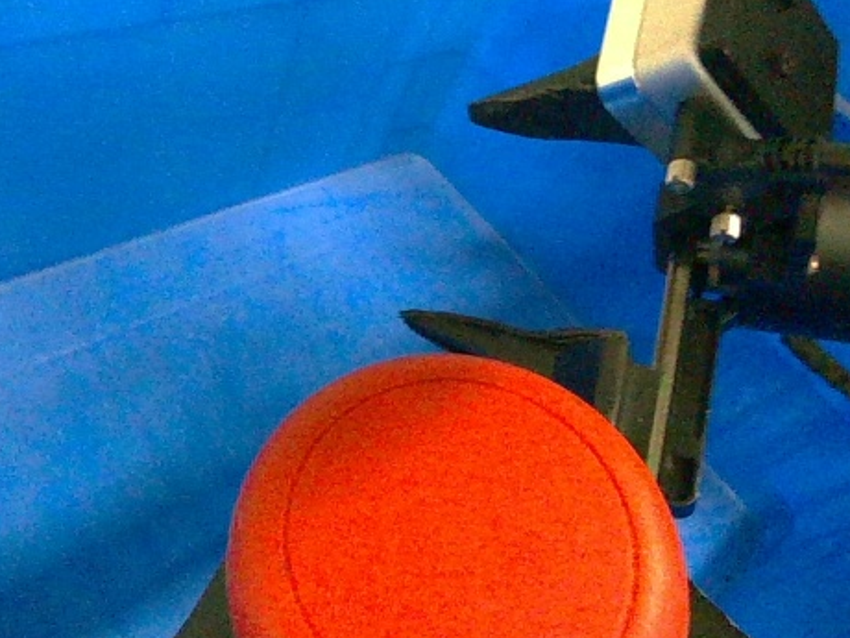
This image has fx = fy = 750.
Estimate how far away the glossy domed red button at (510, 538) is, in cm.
6.5
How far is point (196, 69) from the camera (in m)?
0.310
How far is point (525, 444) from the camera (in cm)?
6.7
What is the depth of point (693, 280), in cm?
21.6
